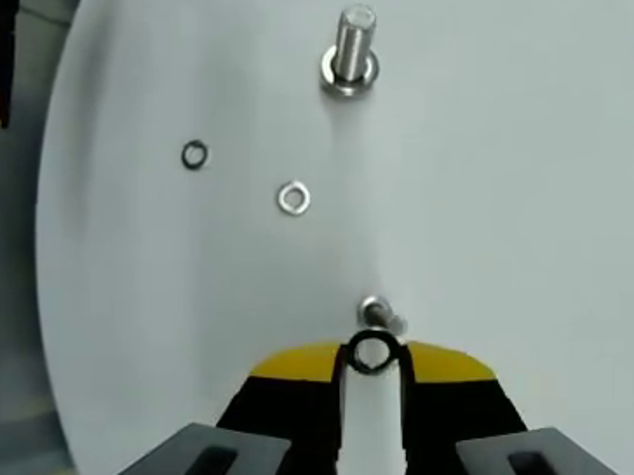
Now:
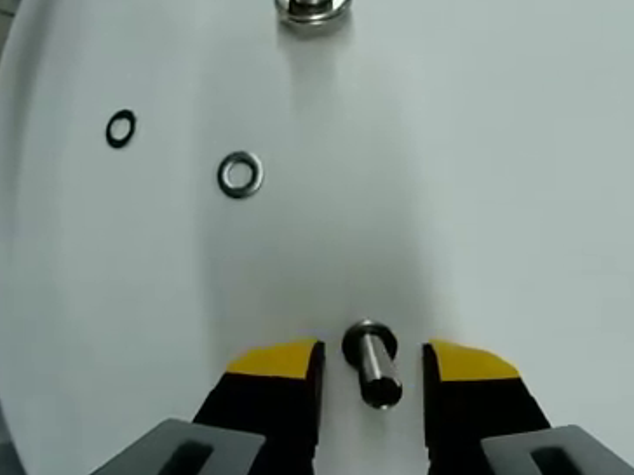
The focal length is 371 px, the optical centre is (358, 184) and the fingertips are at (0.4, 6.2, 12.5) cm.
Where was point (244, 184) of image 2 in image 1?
[296, 207]
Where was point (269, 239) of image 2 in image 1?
[315, 252]
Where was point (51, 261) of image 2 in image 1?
[124, 257]
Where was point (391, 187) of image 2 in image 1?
[399, 216]
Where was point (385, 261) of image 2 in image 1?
[398, 276]
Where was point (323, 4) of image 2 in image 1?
[358, 80]
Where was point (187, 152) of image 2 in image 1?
[249, 178]
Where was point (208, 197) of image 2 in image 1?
[267, 215]
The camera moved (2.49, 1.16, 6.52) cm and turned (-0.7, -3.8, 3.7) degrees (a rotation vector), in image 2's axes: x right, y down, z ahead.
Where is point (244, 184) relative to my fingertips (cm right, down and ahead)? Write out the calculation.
Match in image 1: (296, 207)
Lens distortion: small
Corrected for the turn = (296, 207) rotated by (0.7, 3.8, -3.7) degrees = (323, 205)
Parallax in x = 323 − 244 = 79 px
Pixels from centre = 323 − 358 = -35 px
Depth = (focal length × move right − pixels from centre × move ahead) / parallax = (371 × 2.49 − (-35) × 6.52) / 79 = (923.79 − (-228.2)) / 79 = 1151.99 / 79 = 14.6 cm
Right of the camera = (x − centre x) × depth / focal length = (244 − 358) × 14.6 / 371 = -4.5 cm
Down from the camera = (y − centre y) × depth / focal length = (184 − 184) × 14.6 / 371 = 0.0 cm
Offset = (right, down, depth) − fingertips = (-4.5, 0.0, 14.6) − (0.4, 6.2, 12.5) = (-4.9, -6.2, 2.1) cm
Between the fingers? no
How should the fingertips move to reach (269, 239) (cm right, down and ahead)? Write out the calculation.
Match in image 1: (315, 252)
Lens distortion: small
Corrected for the turn = (315, 252) rotated by (0.7, 3.8, -3.7) degrees = (344, 249)
Parallax in x = 344 − 269 = 75 px
Pixels from centre = 344 − 358 = -14 px
Depth = (focal length × move right − pixels from centre × move ahead) / parallax = (371 × 2.49 − (-14) × 6.52) / 75 = (923.79 − (-91.28)) / 75 = 1015.07 / 75 = 13.5 cm
Right of the camera ≈ -3.4 cm
Down from the camera ≈ 2.1 cm
Offset = (right, down, depth) − fingertips = (-3.4, 2.1, 13.5) − (0.4, 6.2, 12.5) = (-3.8, -4.1, 1.0) cm
Between the fingers? no
